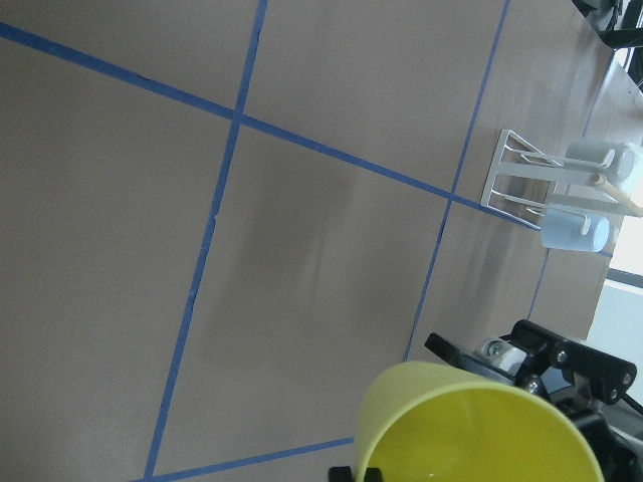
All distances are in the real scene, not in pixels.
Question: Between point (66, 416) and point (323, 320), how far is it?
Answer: They're about 30.4 cm apart.

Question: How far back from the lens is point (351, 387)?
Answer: It's roughly 68.0 cm from the lens.

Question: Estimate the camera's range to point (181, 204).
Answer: It's 45.2 cm away.

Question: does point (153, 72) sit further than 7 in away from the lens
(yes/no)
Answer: Yes.

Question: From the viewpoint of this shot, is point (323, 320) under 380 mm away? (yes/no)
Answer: No.

